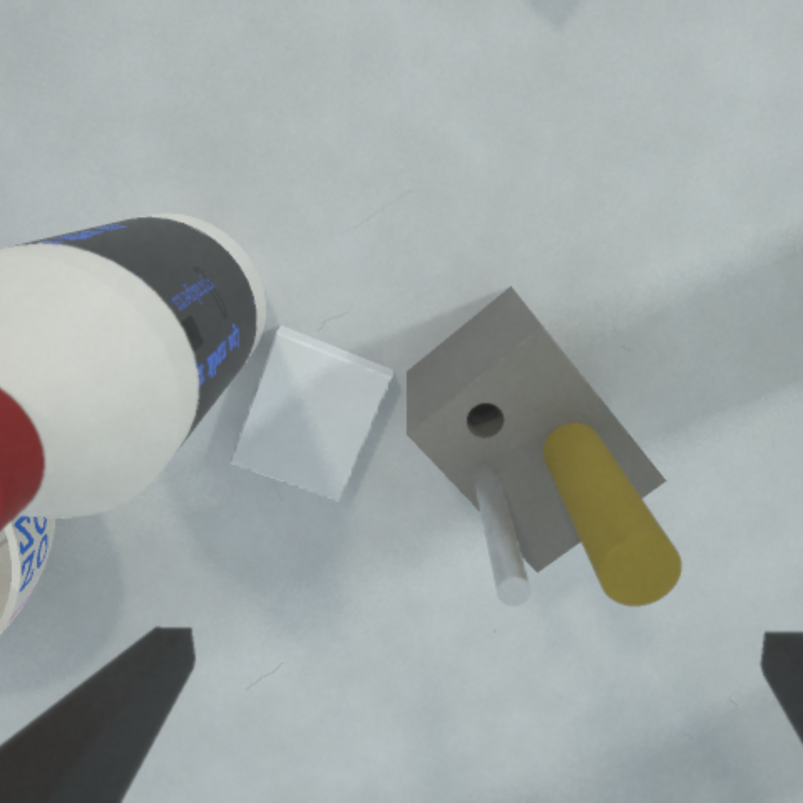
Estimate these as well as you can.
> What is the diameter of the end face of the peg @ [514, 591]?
Roughly 7 mm.
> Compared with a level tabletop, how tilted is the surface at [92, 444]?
Roughly 58 degrees.
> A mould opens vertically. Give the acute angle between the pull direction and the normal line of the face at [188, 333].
Roughly 89 degrees.
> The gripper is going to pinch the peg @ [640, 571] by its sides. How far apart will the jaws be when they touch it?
Roughly 17 mm.
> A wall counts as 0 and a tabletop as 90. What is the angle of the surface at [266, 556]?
Roughly 90 degrees.
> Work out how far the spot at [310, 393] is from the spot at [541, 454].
Roughly 84 mm.
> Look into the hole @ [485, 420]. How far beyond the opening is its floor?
Roughly 17 mm.
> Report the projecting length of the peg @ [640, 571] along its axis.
Roughly 58 mm.
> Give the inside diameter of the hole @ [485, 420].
Roughly 10 mm.
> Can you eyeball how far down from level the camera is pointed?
Roughly 70 degrees.
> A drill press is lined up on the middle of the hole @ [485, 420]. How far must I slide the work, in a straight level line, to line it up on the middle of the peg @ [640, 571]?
Roughly 27 mm.
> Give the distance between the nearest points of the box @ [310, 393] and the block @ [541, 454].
Roughly 5 mm.
